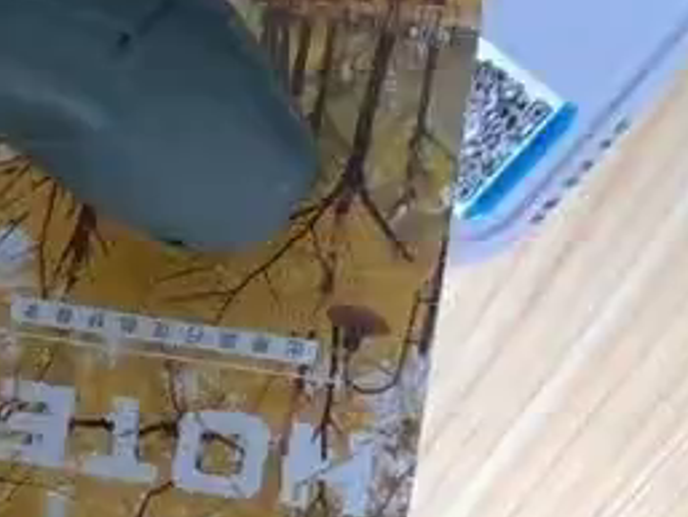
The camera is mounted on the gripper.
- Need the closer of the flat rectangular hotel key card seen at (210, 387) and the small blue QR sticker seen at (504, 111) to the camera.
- the flat rectangular hotel key card
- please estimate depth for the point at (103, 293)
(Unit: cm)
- about 11.7cm
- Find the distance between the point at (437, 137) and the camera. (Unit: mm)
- about 123mm
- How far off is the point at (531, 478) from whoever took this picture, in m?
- about 0.238m
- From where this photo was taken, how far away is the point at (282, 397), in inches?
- about 4.6in
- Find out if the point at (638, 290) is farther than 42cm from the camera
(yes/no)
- no
